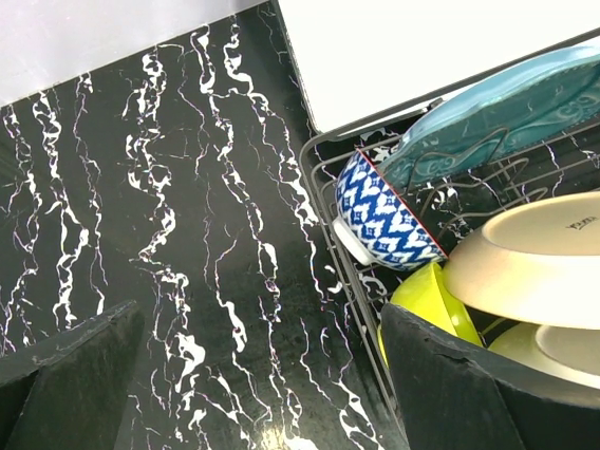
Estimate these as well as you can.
Operator: Want the teal plate at <537, 99> farther from the image centre? Push it from which side, left or right?
(1) left
(2) right
Robot: (1) left
Operator: Which half of the photo, right or left, would you crop off to get rid of the part of the teal plate at <537, 99>?
(1) right
(2) left
Robot: (1) right
